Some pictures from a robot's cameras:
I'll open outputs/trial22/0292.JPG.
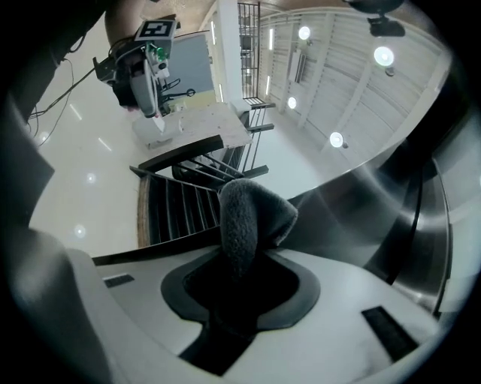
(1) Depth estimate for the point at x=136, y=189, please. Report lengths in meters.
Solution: About 1.18 metres.
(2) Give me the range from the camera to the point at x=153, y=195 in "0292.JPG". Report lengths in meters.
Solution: About 1.33 metres.
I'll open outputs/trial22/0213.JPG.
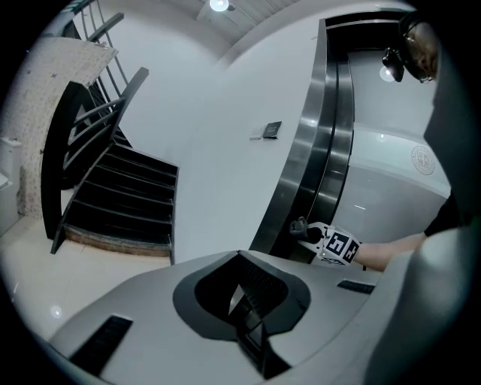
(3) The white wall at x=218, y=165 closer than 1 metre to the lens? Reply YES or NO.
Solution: YES.
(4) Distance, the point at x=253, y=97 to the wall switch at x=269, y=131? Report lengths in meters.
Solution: About 0.46 metres.
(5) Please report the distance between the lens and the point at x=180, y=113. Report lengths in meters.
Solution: About 1.89 metres.
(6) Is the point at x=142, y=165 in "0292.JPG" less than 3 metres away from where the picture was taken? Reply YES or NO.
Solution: YES.
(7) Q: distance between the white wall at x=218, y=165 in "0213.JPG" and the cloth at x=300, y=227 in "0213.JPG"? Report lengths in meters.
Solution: About 0.67 metres.
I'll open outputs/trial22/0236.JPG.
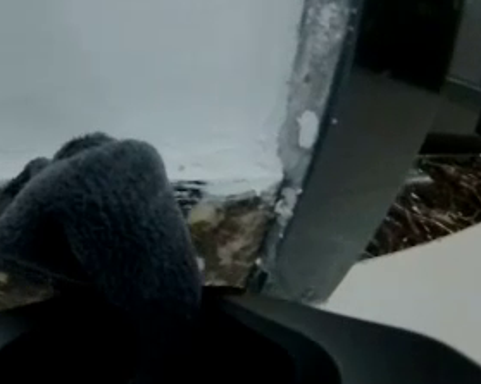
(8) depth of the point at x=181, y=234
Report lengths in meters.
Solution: About 0.09 metres.
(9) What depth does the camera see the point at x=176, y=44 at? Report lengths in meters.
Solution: About 0.09 metres.
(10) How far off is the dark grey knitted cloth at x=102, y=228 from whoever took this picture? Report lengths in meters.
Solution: About 0.07 metres.
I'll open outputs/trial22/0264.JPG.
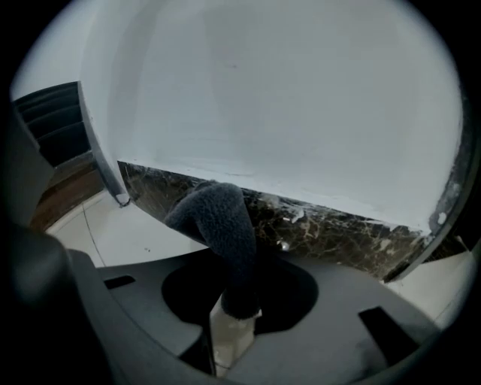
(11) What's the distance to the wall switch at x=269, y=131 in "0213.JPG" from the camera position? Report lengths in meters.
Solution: About 0.55 metres.
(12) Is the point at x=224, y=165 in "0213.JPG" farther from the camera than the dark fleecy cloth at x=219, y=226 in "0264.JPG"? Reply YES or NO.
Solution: YES.
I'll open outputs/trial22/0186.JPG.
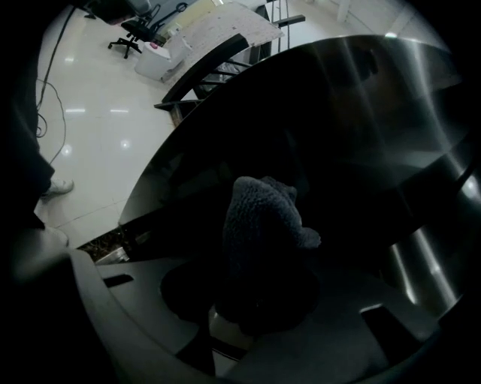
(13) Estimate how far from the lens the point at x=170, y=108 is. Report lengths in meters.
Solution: About 1.24 metres.
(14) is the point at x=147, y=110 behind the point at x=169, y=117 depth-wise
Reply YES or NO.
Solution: NO.
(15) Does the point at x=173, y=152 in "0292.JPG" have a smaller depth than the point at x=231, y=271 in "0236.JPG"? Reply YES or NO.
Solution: NO.
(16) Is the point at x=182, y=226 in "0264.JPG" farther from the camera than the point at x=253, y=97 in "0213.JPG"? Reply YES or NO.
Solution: NO.
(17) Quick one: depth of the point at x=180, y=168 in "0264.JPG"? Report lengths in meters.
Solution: About 0.14 metres.
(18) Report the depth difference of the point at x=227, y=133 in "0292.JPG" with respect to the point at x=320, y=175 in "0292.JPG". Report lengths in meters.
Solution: About -1.43 metres.
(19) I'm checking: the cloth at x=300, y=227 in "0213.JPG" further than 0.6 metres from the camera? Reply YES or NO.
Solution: NO.
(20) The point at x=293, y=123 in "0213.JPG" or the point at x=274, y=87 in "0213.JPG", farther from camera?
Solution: The point at x=274, y=87 in "0213.JPG".
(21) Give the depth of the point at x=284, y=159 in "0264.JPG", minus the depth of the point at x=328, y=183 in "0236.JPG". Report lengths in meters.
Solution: -0.03 metres.
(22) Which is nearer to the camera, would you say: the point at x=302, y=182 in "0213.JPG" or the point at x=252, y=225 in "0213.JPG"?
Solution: The point at x=302, y=182 in "0213.JPG".
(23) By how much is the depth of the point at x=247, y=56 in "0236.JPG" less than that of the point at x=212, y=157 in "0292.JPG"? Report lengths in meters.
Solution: 1.65 metres.
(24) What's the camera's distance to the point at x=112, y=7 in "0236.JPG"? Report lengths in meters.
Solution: About 0.08 metres.
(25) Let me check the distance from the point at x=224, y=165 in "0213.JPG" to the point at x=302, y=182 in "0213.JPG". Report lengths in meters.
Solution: About 0.53 metres.
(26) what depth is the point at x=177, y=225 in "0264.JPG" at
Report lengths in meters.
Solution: About 0.08 metres.
